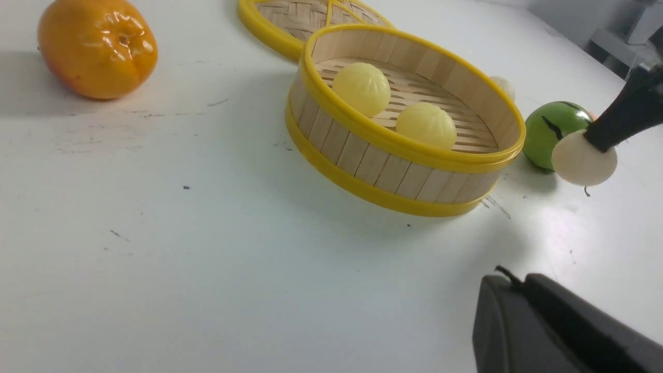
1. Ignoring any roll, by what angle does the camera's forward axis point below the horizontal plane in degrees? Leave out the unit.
37
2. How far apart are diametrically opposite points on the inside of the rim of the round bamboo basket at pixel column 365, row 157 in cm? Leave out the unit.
21
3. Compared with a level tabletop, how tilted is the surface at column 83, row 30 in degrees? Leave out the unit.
46
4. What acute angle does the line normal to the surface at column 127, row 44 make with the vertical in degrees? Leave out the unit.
50
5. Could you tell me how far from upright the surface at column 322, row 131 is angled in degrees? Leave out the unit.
6
